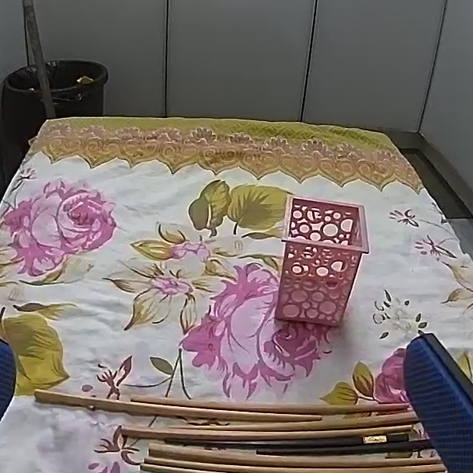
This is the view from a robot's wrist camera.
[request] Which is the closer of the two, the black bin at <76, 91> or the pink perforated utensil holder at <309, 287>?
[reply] the pink perforated utensil holder
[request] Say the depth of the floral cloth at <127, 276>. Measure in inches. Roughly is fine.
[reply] 20 inches
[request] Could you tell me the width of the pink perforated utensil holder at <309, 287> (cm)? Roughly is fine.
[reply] 7 centimetres
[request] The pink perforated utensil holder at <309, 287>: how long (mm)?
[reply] 120 millimetres
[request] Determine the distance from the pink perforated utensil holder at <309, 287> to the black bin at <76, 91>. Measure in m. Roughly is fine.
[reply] 0.78 metres
